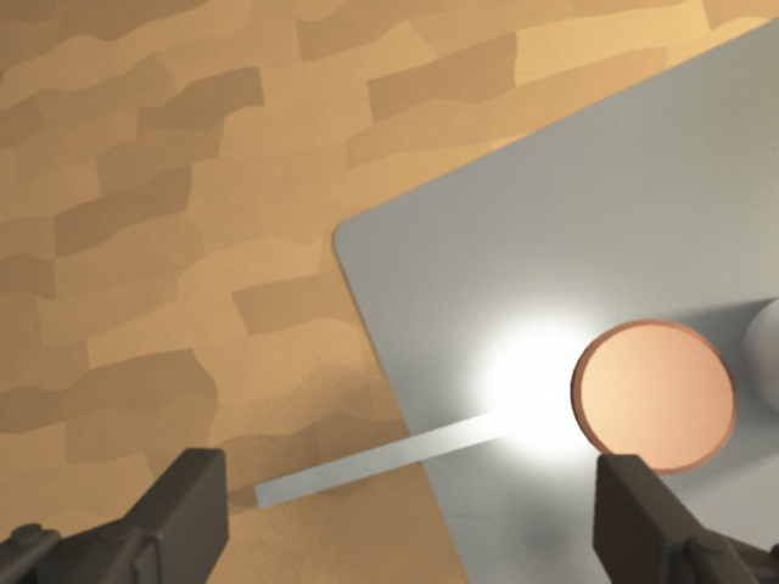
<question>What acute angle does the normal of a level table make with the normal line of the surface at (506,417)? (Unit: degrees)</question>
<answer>0 degrees</answer>
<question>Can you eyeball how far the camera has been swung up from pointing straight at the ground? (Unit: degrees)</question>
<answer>15 degrees</answer>
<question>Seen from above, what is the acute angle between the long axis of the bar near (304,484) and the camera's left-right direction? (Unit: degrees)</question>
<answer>17 degrees</answer>
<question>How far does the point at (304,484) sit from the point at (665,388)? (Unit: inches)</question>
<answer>8.7 inches</answer>
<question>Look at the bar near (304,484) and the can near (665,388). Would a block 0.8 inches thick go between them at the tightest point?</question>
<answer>no</answer>
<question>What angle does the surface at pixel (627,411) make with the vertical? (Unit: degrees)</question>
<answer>90 degrees</answer>
